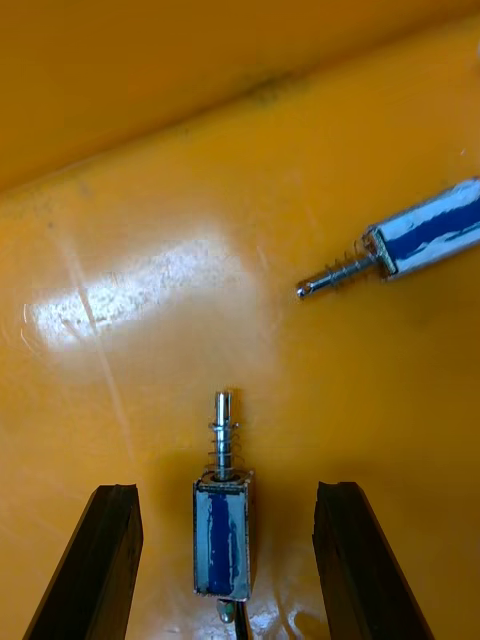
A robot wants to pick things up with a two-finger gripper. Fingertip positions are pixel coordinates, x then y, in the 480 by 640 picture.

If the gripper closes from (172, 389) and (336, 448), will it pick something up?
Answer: No

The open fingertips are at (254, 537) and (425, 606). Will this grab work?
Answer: No

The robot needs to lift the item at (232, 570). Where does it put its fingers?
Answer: [[165, 479], [291, 485]]

